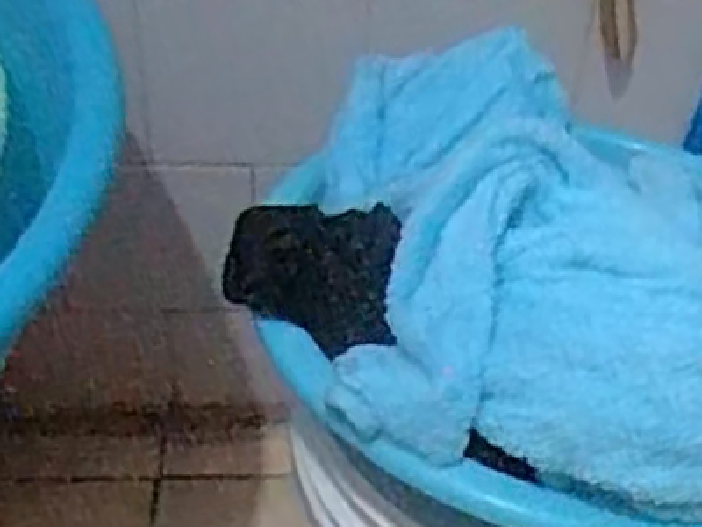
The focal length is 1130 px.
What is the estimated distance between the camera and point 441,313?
454mm

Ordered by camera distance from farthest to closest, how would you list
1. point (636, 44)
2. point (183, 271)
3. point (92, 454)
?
point (92, 454)
point (183, 271)
point (636, 44)

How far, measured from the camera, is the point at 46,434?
979 millimetres

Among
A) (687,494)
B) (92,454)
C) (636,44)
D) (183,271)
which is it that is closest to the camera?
(687,494)

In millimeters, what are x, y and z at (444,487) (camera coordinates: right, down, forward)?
(39, 92, 466)

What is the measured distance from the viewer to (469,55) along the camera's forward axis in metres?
0.649

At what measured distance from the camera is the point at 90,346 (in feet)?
3.065

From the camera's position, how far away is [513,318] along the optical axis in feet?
1.467

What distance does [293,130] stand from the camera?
2.817ft

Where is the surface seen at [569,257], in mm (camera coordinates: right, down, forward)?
(87, -2, 448)

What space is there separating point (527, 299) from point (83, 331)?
21.91 inches

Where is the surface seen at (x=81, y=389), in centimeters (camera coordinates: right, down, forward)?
(-22.5, 10.5, 96.2)

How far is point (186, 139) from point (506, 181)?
449mm

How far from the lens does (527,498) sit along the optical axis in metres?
0.457

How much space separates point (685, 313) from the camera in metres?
0.431

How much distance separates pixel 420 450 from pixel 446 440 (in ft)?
0.040

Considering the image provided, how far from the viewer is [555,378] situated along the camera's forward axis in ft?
1.422

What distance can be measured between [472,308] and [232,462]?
0.581 metres

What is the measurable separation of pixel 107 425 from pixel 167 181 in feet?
0.832

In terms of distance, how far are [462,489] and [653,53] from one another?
43.9cm

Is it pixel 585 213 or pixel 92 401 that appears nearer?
pixel 585 213

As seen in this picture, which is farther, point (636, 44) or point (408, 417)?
point (636, 44)
